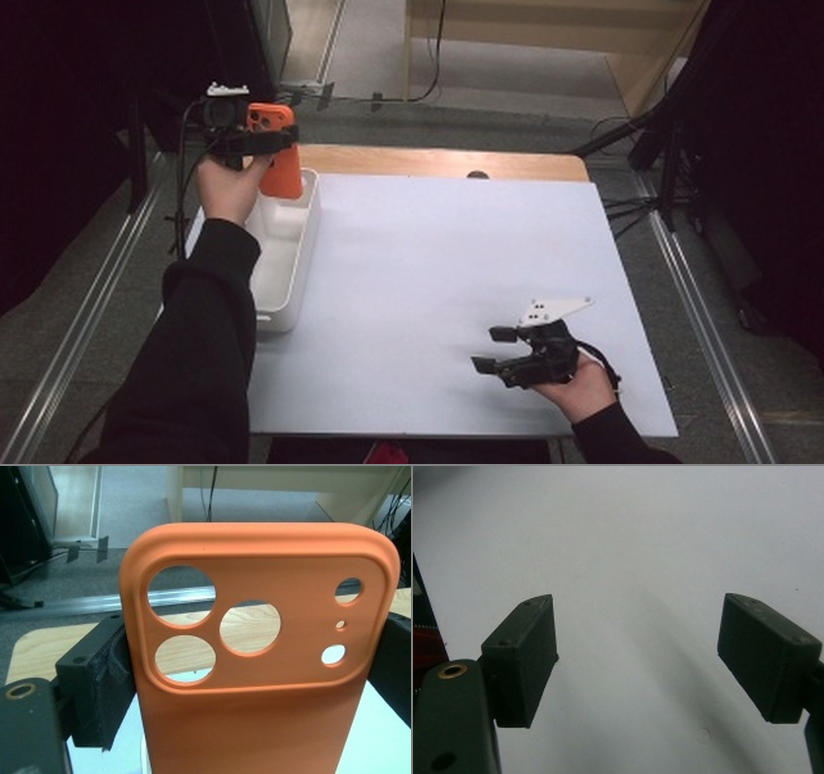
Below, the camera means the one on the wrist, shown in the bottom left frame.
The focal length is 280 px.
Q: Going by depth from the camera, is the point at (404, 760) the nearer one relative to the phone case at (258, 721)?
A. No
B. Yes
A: A
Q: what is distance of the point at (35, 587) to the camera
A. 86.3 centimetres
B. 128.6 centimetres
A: B
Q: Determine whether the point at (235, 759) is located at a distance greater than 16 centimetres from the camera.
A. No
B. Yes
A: A
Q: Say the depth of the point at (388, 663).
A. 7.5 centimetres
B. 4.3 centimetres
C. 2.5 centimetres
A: A
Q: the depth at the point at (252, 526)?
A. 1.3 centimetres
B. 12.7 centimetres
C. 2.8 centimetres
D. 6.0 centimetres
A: D
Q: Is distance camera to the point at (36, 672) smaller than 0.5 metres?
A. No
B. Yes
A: B
